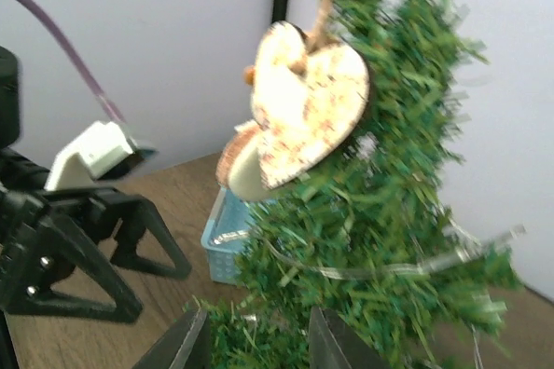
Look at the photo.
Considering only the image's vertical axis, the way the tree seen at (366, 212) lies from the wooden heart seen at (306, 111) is down.
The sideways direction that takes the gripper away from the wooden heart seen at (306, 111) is left.
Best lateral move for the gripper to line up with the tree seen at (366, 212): right.
